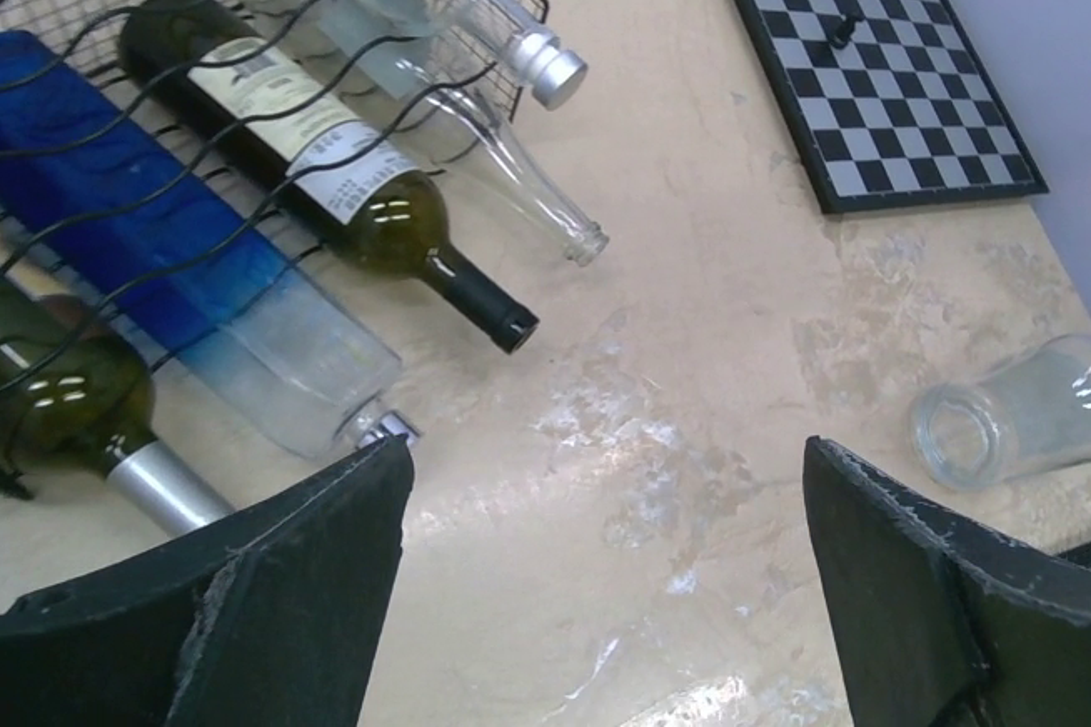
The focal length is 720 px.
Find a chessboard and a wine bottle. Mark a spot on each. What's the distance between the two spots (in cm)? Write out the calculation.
Chessboard: at (906, 135), depth ≈ 72.4 cm
Wine bottle: at (371, 205), depth ≈ 41.0 cm
Difference in the image plane ≈ 44.1 cm
Depth difference = 72.4 − 41.0 = 31.4 cm
Distance = √(difference in the image plane² + depth difference²) = √(44.1² + 31.4²) = 54.1 cm
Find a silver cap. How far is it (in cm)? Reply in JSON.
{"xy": [159, 484], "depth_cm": 33.7}
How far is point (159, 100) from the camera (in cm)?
42.2
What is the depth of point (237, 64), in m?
0.41
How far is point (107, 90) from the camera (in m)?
0.44
